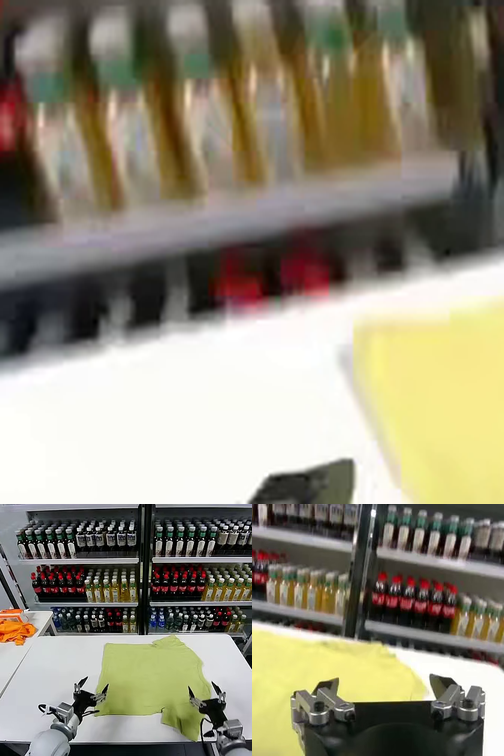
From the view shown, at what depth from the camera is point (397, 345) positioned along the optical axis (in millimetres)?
422

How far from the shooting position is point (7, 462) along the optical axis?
1.340 feet

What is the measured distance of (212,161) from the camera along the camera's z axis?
35.76 inches

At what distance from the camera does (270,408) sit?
0.403 m

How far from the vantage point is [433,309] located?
44.2 centimetres

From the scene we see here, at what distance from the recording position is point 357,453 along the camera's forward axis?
36.5 centimetres
